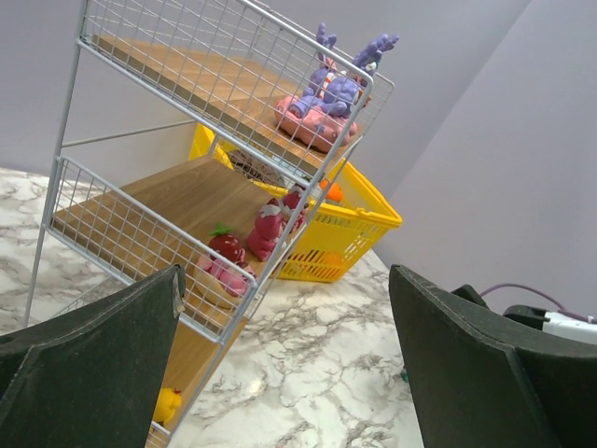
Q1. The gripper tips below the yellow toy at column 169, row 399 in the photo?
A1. No.

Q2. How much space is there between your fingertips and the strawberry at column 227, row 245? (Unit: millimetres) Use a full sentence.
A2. The gap from the gripper tips to the strawberry at column 227, row 245 is around 196 mm.

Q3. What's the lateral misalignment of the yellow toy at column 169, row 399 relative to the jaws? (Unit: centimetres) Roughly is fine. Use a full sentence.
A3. Laterally, the yellow toy at column 169, row 399 lies away from the gripper tips by 15 cm left.

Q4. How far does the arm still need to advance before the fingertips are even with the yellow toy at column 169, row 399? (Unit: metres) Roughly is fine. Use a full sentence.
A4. Only counting the approach direction, the yellow toy at column 169, row 399 is forward of the fingertip plane by 0.04 m.

